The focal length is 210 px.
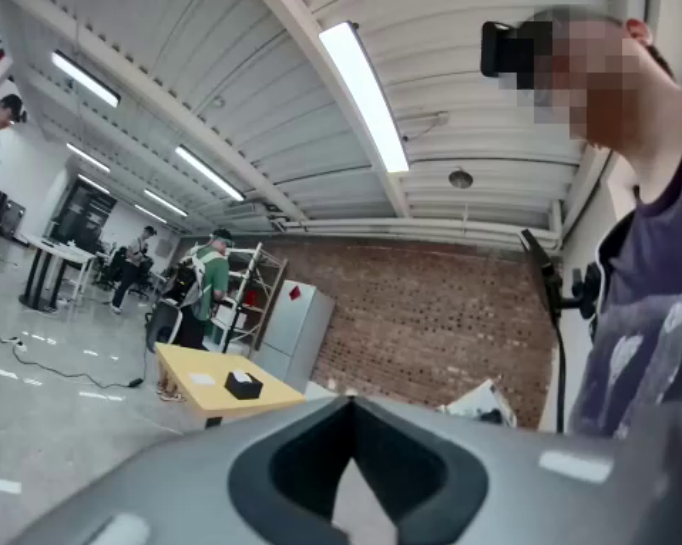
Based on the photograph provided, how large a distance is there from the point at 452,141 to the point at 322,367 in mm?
2878

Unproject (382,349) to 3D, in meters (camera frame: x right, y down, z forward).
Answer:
(0.479, 0.889, 2.356)

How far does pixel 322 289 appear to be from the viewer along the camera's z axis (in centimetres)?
314.2

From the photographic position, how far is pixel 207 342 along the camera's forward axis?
3.215 meters

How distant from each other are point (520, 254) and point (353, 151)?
216.6cm

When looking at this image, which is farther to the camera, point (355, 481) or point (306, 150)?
point (306, 150)

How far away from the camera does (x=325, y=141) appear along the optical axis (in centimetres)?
213.1

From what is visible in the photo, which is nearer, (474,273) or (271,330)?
(474,273)

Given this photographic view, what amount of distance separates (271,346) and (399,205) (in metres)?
2.269

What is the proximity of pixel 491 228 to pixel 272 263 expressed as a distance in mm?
3357

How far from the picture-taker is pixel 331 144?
7.029ft

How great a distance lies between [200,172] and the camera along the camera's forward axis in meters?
3.402

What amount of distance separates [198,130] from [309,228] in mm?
2079

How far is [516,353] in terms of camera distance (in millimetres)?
1653

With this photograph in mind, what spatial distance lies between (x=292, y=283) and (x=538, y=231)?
108.33 inches

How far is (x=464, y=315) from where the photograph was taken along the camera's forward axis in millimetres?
2064

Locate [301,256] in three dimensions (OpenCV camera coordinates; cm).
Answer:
(-68.1, -27.2, 365.1)

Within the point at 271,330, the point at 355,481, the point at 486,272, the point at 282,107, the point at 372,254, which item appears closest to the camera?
the point at 355,481

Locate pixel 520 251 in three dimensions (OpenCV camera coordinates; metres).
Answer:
(2.002, -0.276, 1.986)

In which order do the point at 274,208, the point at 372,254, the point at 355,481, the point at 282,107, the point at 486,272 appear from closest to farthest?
1. the point at 355,481
2. the point at 282,107
3. the point at 486,272
4. the point at 372,254
5. the point at 274,208

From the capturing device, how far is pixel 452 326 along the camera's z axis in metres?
2.085

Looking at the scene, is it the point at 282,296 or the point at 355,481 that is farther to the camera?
the point at 282,296

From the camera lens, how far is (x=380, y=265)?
2830mm
